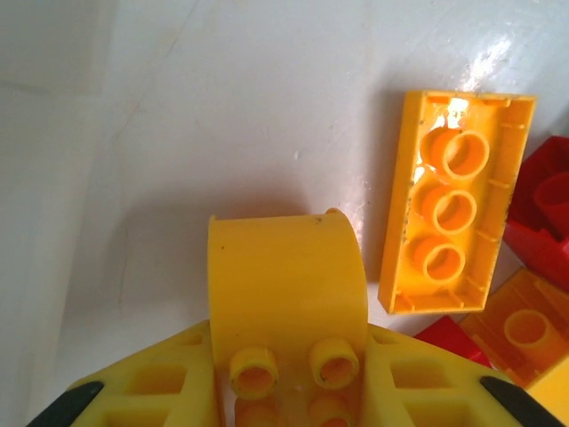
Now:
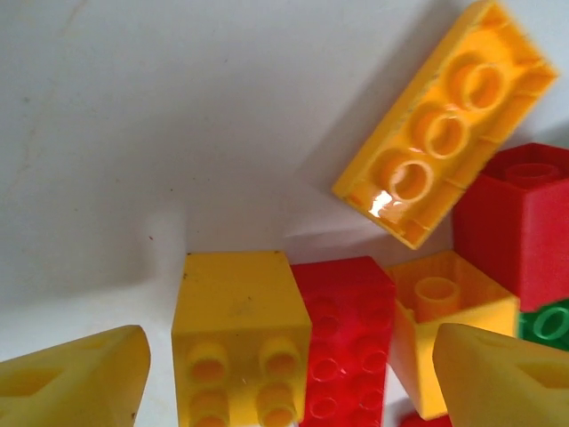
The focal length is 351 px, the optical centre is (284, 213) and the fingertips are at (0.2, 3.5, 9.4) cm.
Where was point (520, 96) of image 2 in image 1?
[508, 130]
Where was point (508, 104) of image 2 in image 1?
[501, 139]
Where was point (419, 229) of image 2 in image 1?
[476, 290]
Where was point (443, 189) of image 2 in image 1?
[480, 244]
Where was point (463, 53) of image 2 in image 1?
[428, 133]
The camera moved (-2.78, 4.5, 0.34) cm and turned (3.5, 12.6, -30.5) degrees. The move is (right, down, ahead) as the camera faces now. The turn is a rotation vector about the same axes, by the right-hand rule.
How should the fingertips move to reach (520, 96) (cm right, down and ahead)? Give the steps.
In image 1: (508, 130)
Lens distortion: small
With the camera's turn undone = (508, 130) rotated by (-3.5, -12.6, 30.5) degrees = (418, 251)
Shift in y = 251 - 96 = 155 px
Pixels from centre = 251 - 213 = 38 px
Depth = (focal length * move down - pixels from centre * move ahead) / shift = (351 * 4.5 - 38 * 0.34) / 155 = (1579.5 - 12.92) / 155 = 1566.58 / 155 = 10.1 cm
Right of the camera = (x - centre x) * depth / focal length = (520 - 284) * 10.1 / 351 = 6.8 cm
Down from the camera = (y - centre y) * depth / focal length = (96 - 213) * 10.1 / 351 = -3.4 cm
From the fingertips = (right, down, depth) - fingertips = (6.8, -3.4, 10.1) - (0.2, 3.5, 9.4) = (6.6, -6.9, 0.7) cm
Would closing now pinch that exact spot? no
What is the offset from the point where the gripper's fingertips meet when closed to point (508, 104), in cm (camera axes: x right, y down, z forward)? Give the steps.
In image 1: (501, 139)
Lens distortion: small
With the camera's turn undone = (501, 139) rotated by (-3.5, -12.6, 30.5) degrees = (409, 255)
Shift in y = 255 - 104 = 151 px
Pixels from centre = 255 - 213 = 42 px
Depth = (focal length * move down - pixels from centre * move ahead) / shift = (351 * 4.5 - 42 * 0.34) / 151 = (1579.5 - 14.28) / 151 = 1565.22 / 151 = 10.4 cm
Right of the camera = (x - centre x) * depth / focal length = (508 - 284) * 10.4 / 351 = 6.6 cm
Down from the camera = (y - centre y) * depth / focal length = (104 - 213) * 10.4 / 351 = -3.2 cm
From the fingertips = (right, down, depth) - fingertips = (6.6, -3.2, 10.4) - (0.2, 3.5, 9.4) = (6.4, -6.7, 1.0) cm
Would closing now pinch that exact spot? no
